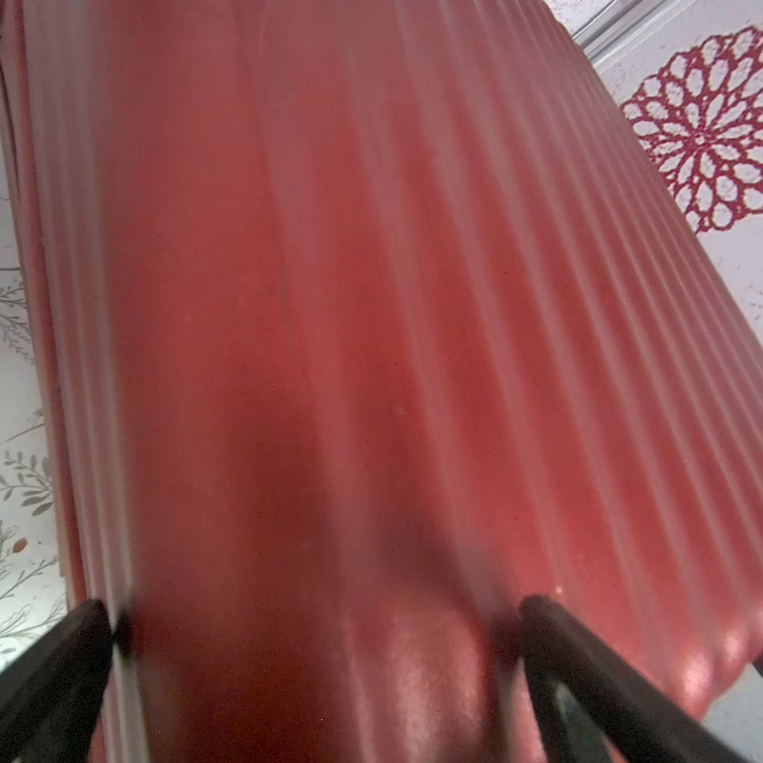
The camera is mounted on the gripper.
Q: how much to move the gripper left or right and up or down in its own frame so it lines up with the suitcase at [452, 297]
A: 3.4 cm to the right and 5.4 cm up.
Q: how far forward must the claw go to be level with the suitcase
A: Roughly 5.1 cm.
